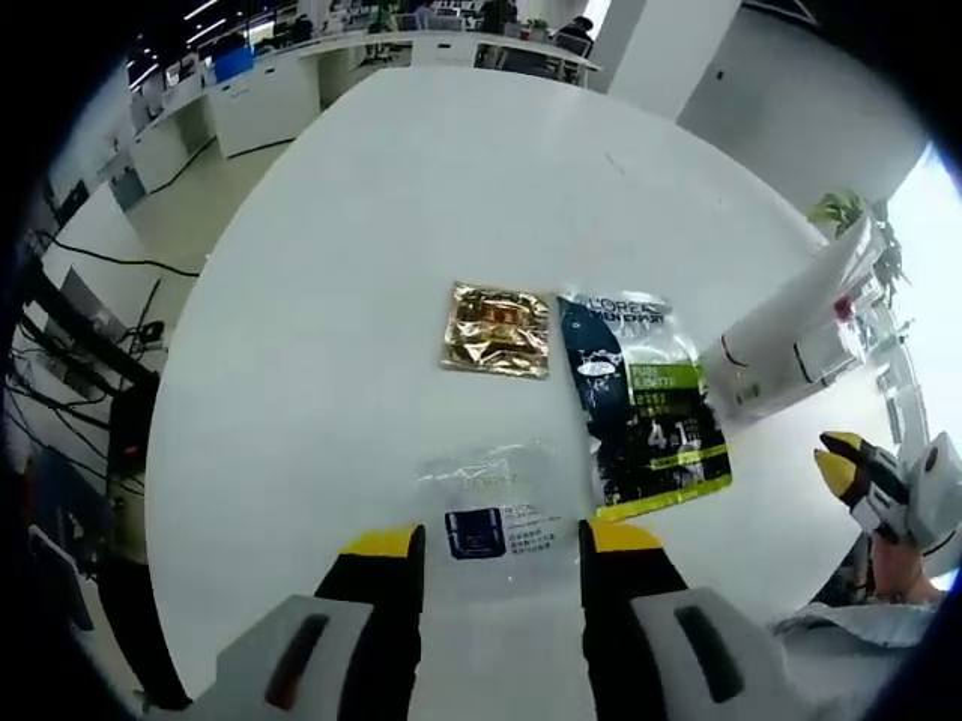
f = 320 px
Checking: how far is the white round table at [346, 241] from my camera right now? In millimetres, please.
Roughly 206 millimetres from the viewpoint.
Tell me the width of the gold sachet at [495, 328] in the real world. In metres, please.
Just about 0.063 metres.
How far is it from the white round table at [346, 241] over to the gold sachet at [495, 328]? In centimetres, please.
approx 13.6 centimetres
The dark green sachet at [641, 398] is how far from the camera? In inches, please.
That's 7.4 inches.
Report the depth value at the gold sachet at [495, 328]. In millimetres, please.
Approximately 194 millimetres.
